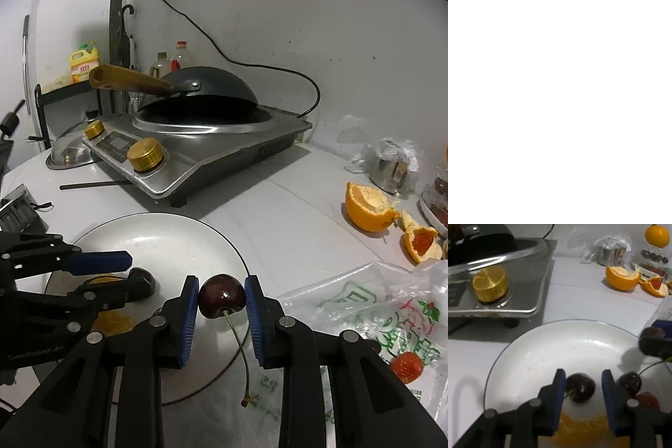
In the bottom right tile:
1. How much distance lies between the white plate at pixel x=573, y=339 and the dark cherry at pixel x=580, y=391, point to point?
75 millimeters.
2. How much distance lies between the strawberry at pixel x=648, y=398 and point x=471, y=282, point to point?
242 millimeters.
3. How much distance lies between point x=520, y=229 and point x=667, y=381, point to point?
624 millimeters.
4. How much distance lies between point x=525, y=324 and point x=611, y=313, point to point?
153 millimeters.
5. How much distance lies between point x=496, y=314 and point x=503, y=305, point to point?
12 millimeters.
